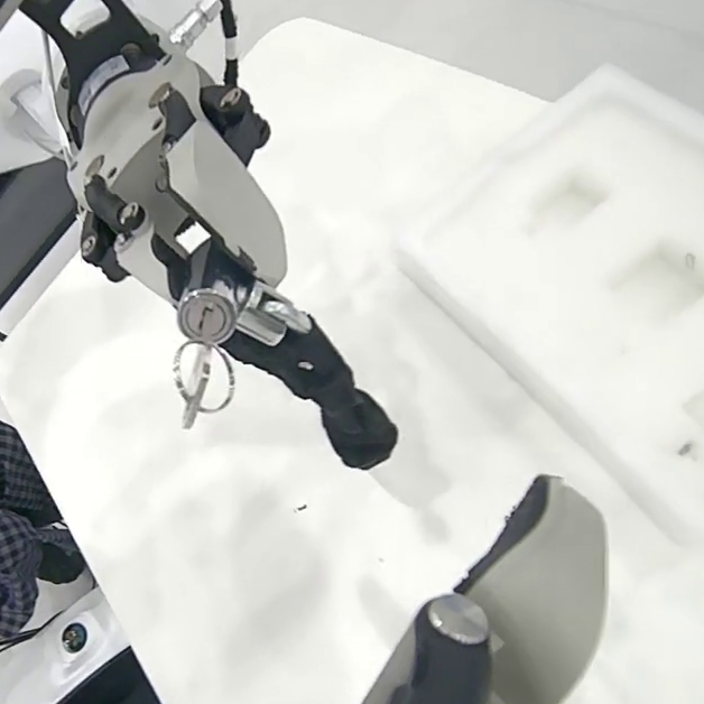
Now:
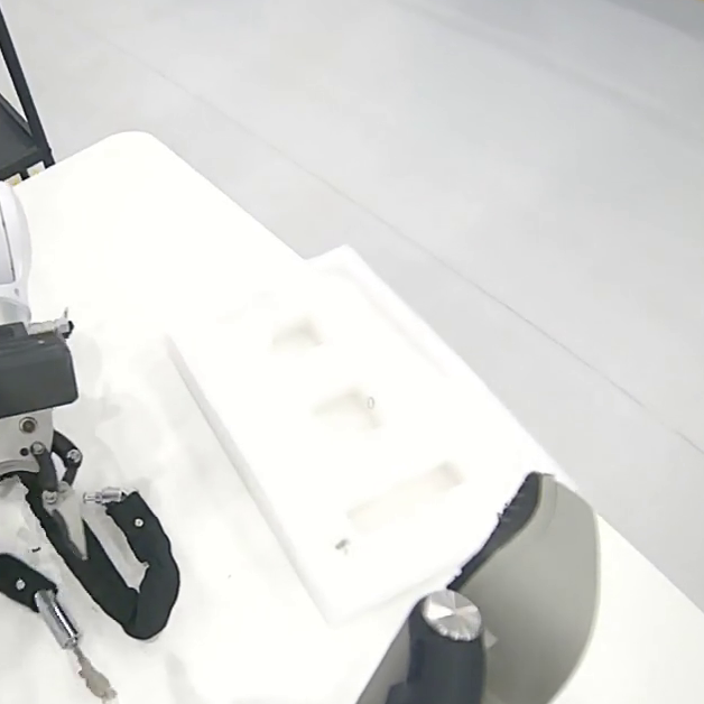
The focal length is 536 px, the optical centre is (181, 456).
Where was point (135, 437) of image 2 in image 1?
[382, 367]
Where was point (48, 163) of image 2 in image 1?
hidden
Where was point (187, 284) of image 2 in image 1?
[398, 176]
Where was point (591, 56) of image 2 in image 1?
out of view
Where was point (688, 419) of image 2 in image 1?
out of view
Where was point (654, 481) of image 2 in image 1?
out of view
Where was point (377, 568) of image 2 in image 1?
out of view
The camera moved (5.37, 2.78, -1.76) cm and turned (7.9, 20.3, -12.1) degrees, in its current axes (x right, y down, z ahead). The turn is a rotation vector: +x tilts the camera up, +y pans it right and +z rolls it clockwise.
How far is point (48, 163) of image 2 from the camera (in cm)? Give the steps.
Match in image 1: hidden, so can't triangulate
Estimated depth ~ 110.9 cm
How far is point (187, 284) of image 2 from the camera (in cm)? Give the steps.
Match in image 1: (398, 176)
Lens distortion: too large to triangulate
Estimated depth ~ 57.9 cm
